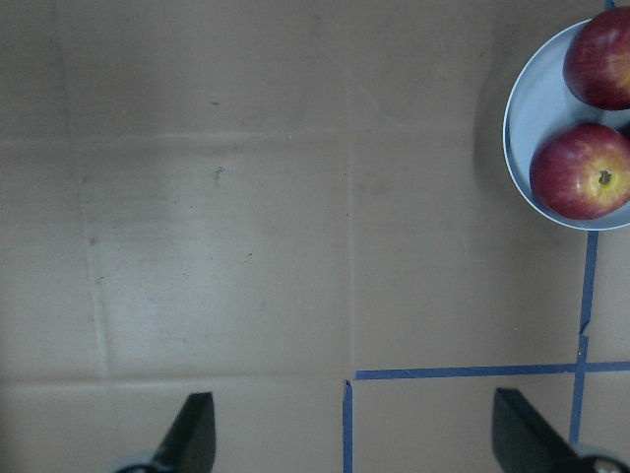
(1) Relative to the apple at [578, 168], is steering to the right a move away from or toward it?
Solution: toward
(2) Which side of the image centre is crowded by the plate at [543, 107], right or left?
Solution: right
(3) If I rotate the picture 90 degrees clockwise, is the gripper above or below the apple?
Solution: above
